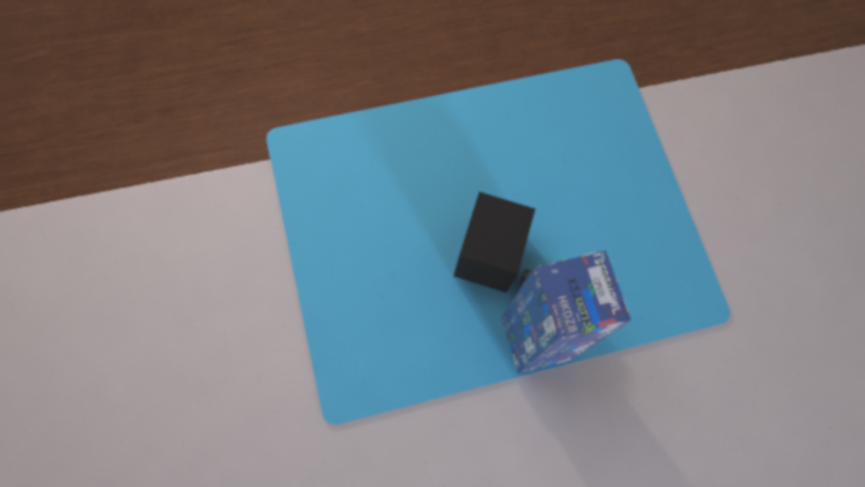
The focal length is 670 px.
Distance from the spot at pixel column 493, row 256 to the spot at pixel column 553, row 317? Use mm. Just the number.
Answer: 143
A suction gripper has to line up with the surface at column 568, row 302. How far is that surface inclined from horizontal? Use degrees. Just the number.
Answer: 0
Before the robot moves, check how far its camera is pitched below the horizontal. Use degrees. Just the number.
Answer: 70
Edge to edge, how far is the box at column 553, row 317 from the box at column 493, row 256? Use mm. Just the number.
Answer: 24
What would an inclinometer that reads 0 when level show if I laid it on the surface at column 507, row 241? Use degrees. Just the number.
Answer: 0
